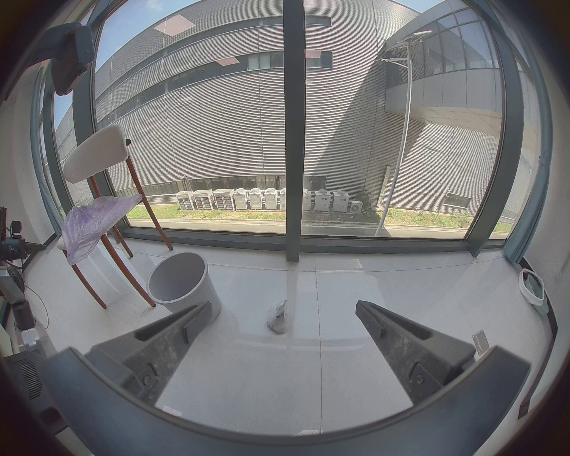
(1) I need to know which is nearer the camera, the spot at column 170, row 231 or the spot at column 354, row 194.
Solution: spot at column 354, row 194
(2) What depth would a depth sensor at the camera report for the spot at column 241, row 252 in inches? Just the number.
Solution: 34.2
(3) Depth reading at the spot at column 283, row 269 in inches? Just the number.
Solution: 30.0
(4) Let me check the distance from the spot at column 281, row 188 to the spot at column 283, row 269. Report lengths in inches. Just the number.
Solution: 16.0
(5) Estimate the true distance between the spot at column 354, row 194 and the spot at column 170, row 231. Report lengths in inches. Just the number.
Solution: 48.0
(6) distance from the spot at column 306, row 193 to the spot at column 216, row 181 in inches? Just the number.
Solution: 19.4
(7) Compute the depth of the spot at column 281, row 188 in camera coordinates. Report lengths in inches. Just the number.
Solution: 30.2
